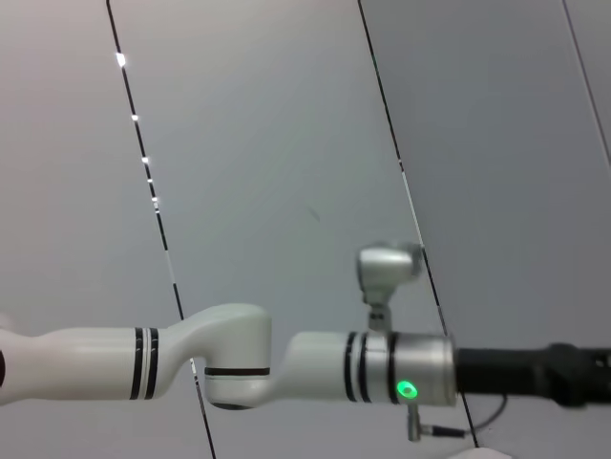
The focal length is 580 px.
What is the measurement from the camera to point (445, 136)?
2.772 feet

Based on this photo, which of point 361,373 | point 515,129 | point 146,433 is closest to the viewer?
point 361,373

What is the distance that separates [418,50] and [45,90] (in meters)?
0.558

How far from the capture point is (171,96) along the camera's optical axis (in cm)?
90.8

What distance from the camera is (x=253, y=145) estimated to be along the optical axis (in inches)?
36.38

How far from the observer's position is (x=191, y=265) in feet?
2.899

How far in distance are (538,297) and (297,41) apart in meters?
0.557

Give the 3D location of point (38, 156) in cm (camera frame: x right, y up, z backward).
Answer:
(-39.9, 10.9, -85.2)

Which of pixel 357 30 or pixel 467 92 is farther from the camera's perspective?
pixel 357 30

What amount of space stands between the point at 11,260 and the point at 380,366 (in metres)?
0.590

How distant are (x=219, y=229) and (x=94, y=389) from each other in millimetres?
435

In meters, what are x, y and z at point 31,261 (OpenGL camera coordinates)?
(-0.398, -0.044, -0.830)

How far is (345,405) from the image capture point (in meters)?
0.909

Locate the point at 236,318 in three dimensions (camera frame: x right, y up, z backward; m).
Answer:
(-0.067, -0.079, -0.516)

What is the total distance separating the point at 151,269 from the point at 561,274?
566mm

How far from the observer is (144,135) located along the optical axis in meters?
0.892

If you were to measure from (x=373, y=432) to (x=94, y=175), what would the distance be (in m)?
0.583

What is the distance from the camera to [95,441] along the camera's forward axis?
2.709 ft

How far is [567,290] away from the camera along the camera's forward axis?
67.8cm

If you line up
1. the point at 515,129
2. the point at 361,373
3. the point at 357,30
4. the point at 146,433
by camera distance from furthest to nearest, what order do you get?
1. the point at 357,30
2. the point at 146,433
3. the point at 515,129
4. the point at 361,373

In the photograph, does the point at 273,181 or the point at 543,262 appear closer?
the point at 543,262

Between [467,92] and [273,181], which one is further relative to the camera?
[273,181]

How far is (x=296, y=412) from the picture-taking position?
2.948 ft
